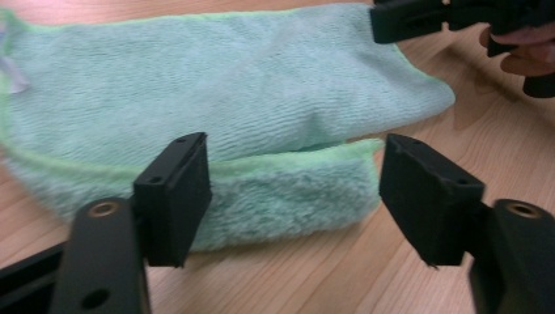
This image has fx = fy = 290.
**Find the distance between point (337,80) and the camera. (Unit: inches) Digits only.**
6.7

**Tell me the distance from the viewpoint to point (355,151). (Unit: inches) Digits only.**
4.9

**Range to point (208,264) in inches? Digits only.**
4.7

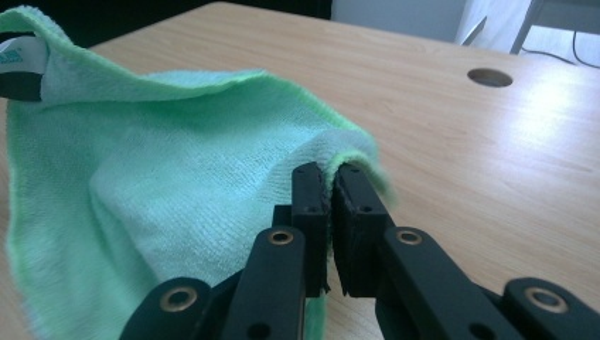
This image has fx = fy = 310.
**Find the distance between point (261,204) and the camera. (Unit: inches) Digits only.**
4.9

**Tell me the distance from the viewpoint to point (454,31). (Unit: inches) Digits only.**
62.6

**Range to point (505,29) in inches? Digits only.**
80.3

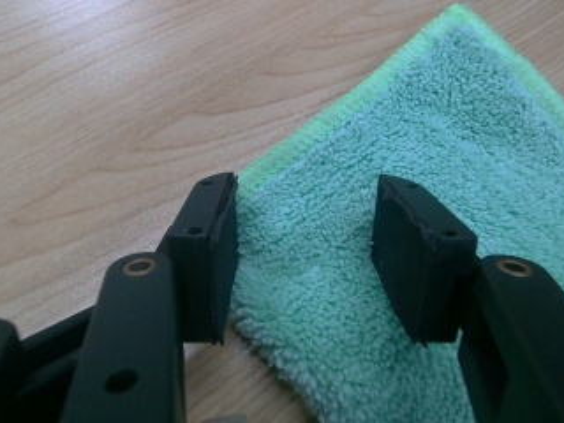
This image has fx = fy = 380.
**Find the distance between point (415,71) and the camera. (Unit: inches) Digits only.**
5.3

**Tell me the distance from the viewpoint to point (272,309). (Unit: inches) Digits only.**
3.7

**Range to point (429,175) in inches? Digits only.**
4.6

